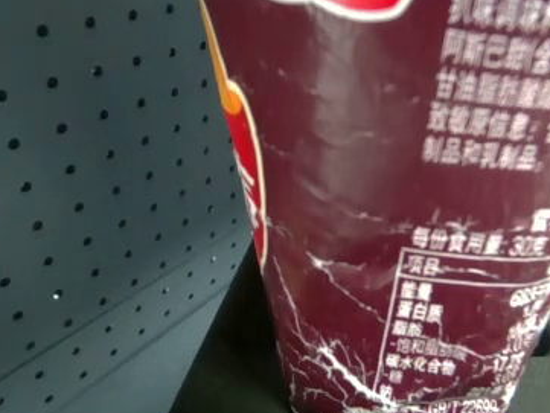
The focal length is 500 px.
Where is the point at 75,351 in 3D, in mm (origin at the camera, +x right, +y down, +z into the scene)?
(-127, 94, 332)

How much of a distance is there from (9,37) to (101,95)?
0.056 metres

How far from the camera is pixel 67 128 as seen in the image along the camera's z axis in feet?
0.894

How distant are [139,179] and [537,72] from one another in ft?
1.001

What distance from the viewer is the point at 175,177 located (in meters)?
0.351

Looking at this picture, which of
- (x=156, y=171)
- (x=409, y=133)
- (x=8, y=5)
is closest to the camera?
(x=409, y=133)

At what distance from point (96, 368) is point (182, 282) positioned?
84mm

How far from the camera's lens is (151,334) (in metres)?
0.385

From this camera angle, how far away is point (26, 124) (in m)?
0.253

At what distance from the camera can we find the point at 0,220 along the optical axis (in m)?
0.260

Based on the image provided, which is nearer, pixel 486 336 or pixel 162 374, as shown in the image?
pixel 486 336

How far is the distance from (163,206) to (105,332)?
0.093 m

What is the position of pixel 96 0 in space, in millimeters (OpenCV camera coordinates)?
(-87, -101, 261)

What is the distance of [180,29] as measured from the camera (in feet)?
1.016

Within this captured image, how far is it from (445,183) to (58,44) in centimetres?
25.0

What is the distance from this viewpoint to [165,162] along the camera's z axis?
339 millimetres

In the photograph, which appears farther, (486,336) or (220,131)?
(220,131)

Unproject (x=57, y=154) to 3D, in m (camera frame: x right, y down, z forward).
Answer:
(-0.112, -0.027, 0.273)

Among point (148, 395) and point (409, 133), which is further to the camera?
point (148, 395)

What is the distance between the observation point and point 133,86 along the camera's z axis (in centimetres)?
29.7

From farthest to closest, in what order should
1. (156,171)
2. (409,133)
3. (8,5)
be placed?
1. (156,171)
2. (8,5)
3. (409,133)

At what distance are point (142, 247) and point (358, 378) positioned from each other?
302mm

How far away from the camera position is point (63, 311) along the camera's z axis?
312 millimetres
